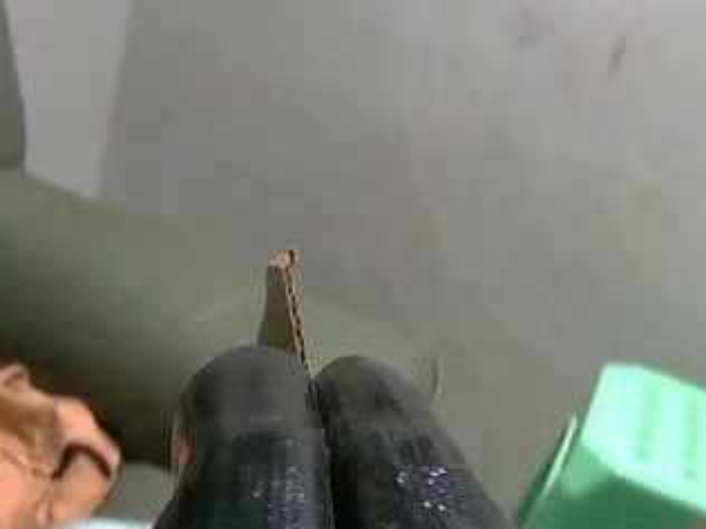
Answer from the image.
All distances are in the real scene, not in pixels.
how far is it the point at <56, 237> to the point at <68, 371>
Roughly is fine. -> about 156 mm
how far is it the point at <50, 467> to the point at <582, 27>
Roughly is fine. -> about 754 mm
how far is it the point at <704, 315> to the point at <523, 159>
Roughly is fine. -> about 271 mm
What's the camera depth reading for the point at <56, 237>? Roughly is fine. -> about 924 mm
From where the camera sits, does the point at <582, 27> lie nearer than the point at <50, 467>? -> no
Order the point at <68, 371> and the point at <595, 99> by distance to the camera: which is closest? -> the point at <68, 371>
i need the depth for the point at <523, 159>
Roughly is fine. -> about 1130 mm
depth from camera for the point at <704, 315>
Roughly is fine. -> about 1036 mm
